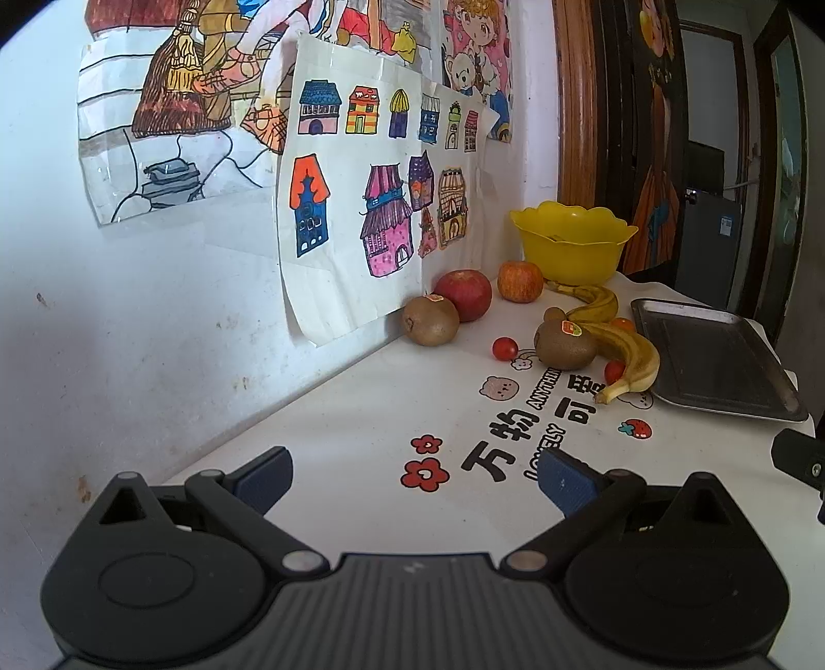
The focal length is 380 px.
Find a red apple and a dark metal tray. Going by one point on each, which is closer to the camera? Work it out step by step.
Red apple: at (468, 289), depth: about 43.9 cm
Dark metal tray: at (717, 364), depth: about 35.8 cm
Compare the depths: 35.8 < 43.9
Answer: dark metal tray
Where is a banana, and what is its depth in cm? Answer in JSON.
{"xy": [640, 356], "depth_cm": 31.1}
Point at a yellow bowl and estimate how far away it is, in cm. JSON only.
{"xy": [577, 245], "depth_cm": 51.3}
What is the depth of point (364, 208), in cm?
33.4
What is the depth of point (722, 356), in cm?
37.1
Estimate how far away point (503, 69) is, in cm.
49.4
